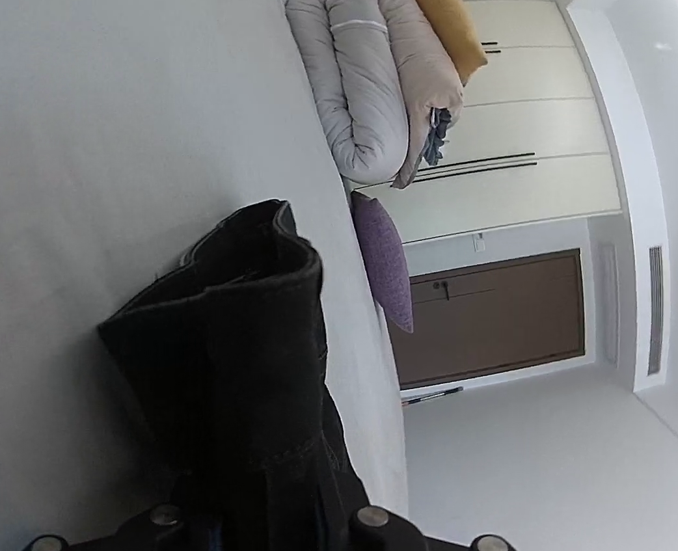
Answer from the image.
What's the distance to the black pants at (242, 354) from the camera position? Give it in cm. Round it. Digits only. 8
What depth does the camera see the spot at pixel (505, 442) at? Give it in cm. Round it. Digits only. 237
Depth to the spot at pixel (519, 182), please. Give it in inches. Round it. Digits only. 102
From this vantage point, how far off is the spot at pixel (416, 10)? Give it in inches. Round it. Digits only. 32
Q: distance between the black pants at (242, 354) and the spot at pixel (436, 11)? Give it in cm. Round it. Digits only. 102
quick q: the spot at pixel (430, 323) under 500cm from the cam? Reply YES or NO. YES
